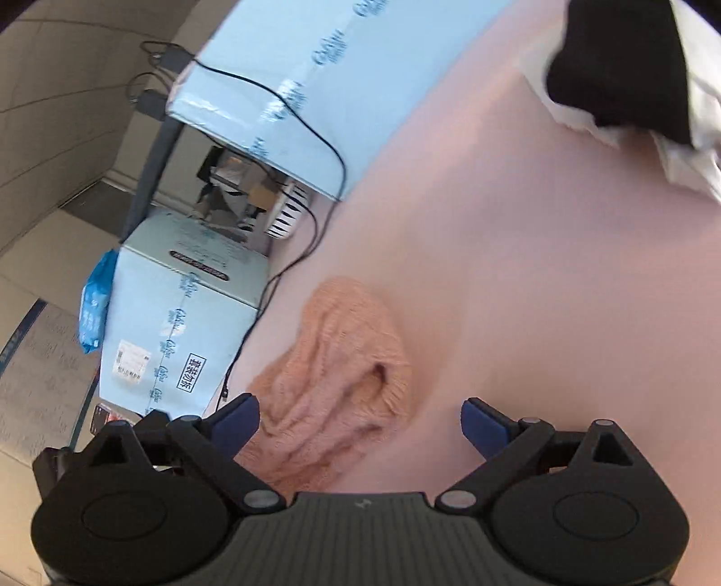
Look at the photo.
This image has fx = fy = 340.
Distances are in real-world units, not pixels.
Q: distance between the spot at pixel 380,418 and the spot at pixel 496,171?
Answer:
about 17.6 centimeters
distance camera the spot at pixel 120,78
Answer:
about 200.5 centimeters
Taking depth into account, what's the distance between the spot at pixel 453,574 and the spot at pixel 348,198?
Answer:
about 44.1 centimeters
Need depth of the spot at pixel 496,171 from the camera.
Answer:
about 20.2 centimeters
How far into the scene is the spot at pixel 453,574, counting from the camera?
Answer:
about 3.6 centimeters
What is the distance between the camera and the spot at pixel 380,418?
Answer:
about 18.1 centimeters
